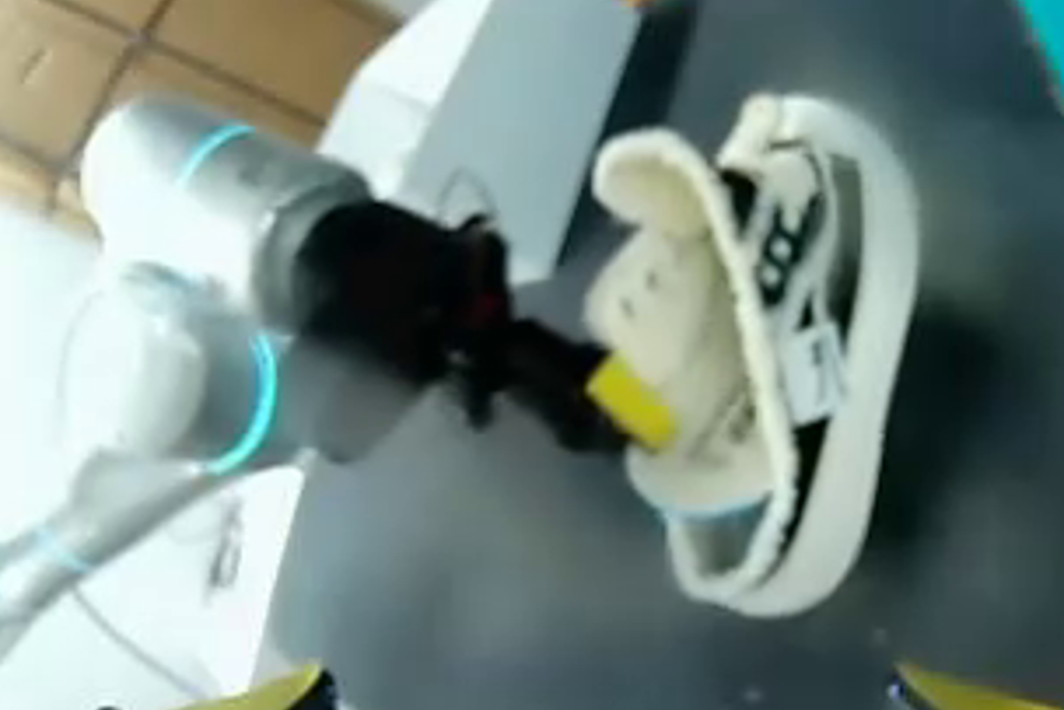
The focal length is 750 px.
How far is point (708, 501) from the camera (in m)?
0.296
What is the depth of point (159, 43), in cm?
123.4
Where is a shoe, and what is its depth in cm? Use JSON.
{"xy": [757, 302], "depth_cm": 25.9}
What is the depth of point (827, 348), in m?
0.283
